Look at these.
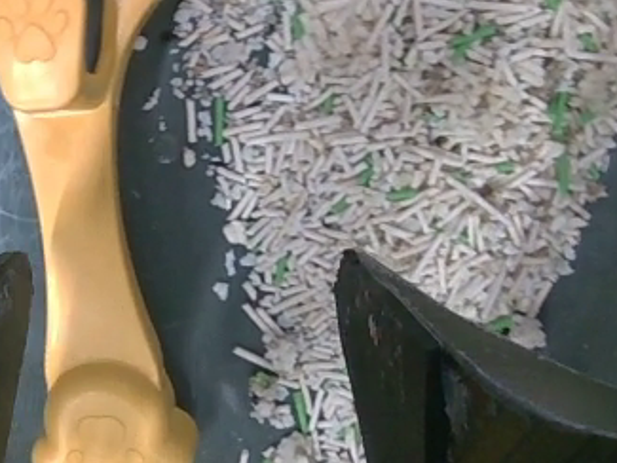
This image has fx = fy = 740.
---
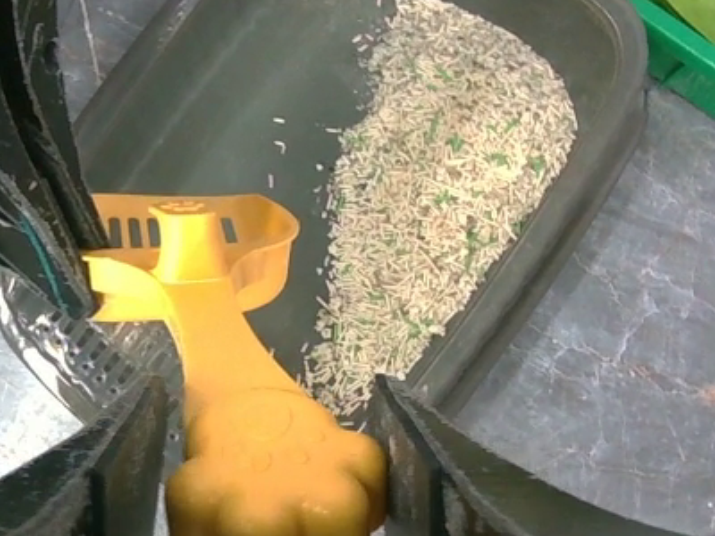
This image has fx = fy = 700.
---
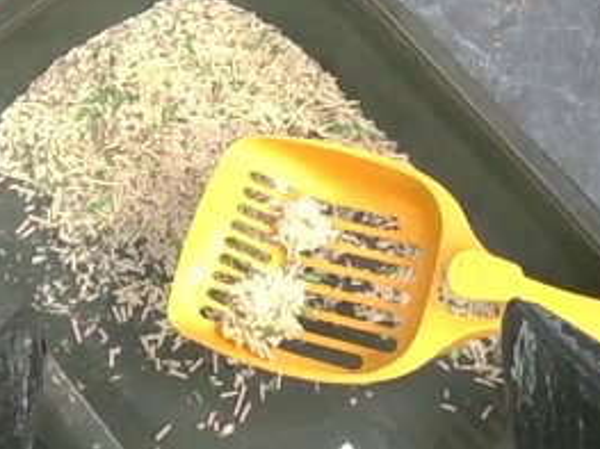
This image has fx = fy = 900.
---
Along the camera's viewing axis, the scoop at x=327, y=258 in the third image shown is 382 mm out.
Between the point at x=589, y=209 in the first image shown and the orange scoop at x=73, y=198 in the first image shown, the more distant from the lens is the point at x=589, y=209 in the first image shown.
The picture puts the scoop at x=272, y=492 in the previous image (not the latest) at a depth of 114 mm.
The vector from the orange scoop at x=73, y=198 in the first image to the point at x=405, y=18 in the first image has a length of 89 mm.
